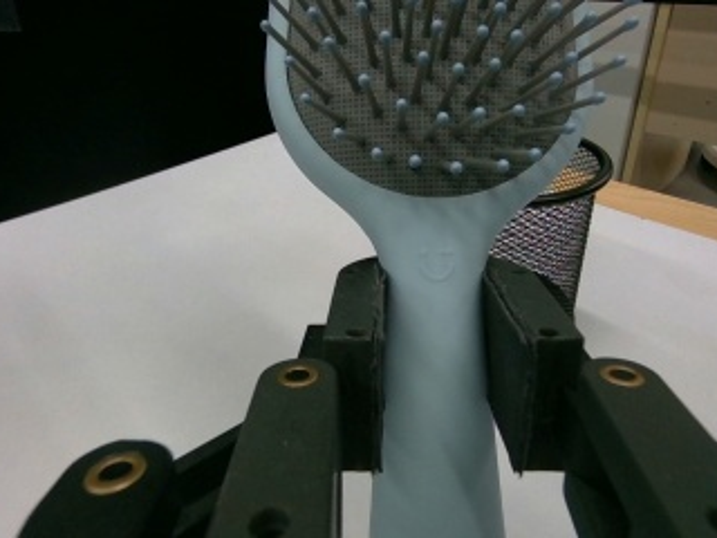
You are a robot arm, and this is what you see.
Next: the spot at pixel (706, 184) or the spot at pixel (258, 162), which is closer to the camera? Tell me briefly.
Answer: The spot at pixel (258, 162), I think.
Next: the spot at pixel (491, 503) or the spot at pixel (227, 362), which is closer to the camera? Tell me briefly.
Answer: The spot at pixel (491, 503), I think.
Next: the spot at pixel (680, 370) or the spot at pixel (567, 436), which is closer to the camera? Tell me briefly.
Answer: The spot at pixel (567, 436), I think.
